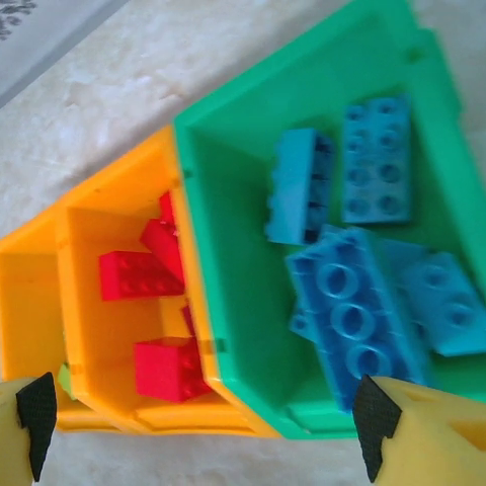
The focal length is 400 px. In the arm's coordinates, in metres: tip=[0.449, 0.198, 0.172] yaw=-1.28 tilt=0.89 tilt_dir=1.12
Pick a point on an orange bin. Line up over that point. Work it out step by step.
Orange bin: pixel (104, 339)
Where the gripper would land: (337, 356)
Error right in the image ≈ -0.174 m
Error up in the image ≈ -0.010 m (measured parallel to the ground, though from here the point appears above the landing spot)
Image right, in the arm's axes = (cos(yaw), sin(yaw)) = (cos(-1.28), sin(-1.28)) = (0.287, -0.958)
Image up, in the arm's axes = (-sin(yaw), cos(yaw)) = (0.958, 0.287)
Move = error right × image right + error up × image up = -0.174 × (0.287, -0.958) + (-0.010) × (0.958, 0.287) = (-0.060, 0.164) m
Goal = tip + move = (0.449, 0.198) + (-0.060, 0.164) = (0.389, 0.362) m
Length of the move = √((-0.060)² + 0.164²) = 0.175 m
Lined up already (within 0.02 m)? 0.175 ≥ 0.02, so no
